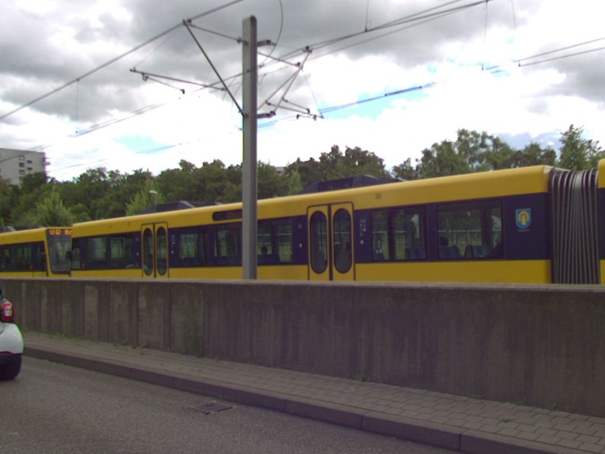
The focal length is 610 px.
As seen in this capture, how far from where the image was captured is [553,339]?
515 cm

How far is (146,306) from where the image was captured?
31.5 feet

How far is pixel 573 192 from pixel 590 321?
6.23 meters

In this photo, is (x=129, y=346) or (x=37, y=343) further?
(x=129, y=346)

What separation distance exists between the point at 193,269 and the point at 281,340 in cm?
1078

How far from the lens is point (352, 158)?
203ft

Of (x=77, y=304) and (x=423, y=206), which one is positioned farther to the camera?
(x=423, y=206)

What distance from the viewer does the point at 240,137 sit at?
585 inches

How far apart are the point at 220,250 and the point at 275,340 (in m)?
11.1

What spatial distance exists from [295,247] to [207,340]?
10099mm

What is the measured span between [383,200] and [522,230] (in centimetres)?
332

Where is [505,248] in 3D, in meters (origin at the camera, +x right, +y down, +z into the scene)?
(4.35, 0.45, 12.79)

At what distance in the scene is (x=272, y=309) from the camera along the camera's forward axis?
7.62m

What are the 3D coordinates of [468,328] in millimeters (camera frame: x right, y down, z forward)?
(1596, 947, 5697)

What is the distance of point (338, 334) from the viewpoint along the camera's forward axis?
6.84 m

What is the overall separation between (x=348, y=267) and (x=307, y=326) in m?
7.08

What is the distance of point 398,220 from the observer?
15855 mm

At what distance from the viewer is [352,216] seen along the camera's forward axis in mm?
15021

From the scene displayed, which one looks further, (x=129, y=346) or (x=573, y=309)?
(x=129, y=346)

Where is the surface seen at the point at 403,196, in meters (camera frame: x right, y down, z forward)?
(2.17, -0.64, 12.95)

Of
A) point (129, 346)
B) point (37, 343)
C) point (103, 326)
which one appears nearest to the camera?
point (37, 343)

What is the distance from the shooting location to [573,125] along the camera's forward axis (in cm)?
2229

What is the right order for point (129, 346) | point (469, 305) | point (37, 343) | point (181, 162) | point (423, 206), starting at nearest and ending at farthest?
1. point (469, 305)
2. point (37, 343)
3. point (129, 346)
4. point (423, 206)
5. point (181, 162)
